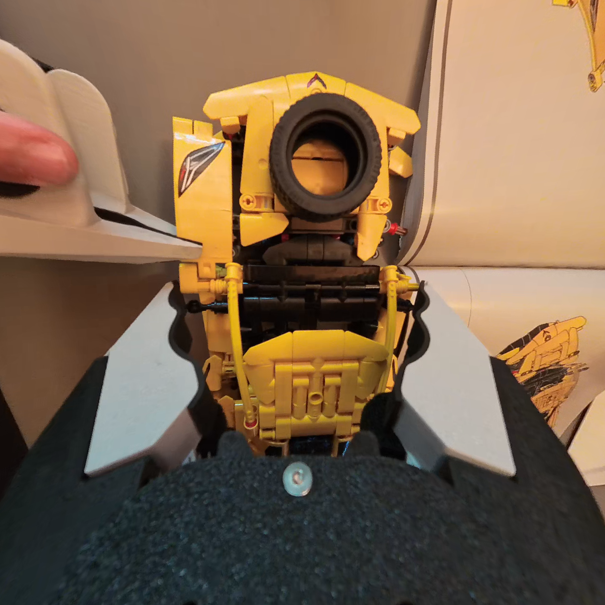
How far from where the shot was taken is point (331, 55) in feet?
0.442

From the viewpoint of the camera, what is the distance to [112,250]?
0.324 feet

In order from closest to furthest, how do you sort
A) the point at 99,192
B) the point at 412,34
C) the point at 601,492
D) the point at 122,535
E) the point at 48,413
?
the point at 122,535
the point at 99,192
the point at 412,34
the point at 48,413
the point at 601,492

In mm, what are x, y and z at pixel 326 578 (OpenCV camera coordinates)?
(4, 42, 38)

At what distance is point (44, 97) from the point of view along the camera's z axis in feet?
0.251

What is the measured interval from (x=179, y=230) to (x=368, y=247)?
9.0cm

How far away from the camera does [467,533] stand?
0.140 feet

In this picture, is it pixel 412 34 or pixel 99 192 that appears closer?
pixel 99 192

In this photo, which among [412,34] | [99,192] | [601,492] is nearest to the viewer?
[99,192]

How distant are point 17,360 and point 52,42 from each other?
18.7 centimetres

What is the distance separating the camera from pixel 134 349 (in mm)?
85

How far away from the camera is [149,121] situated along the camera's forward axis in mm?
136

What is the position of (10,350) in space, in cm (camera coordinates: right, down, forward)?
(-19.5, 3.2, 17.0)

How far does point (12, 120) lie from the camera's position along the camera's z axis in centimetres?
7.1

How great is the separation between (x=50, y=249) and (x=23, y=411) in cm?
18.0

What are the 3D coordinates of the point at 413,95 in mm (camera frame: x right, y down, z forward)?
(63, -118, 145)

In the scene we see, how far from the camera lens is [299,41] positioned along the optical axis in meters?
0.131

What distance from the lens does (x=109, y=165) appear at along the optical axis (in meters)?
0.110

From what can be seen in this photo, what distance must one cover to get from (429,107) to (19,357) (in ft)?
0.974

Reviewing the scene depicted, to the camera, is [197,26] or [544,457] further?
[197,26]

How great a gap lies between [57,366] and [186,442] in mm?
180

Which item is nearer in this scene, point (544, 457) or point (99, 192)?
point (544, 457)

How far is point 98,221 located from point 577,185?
0.253 metres
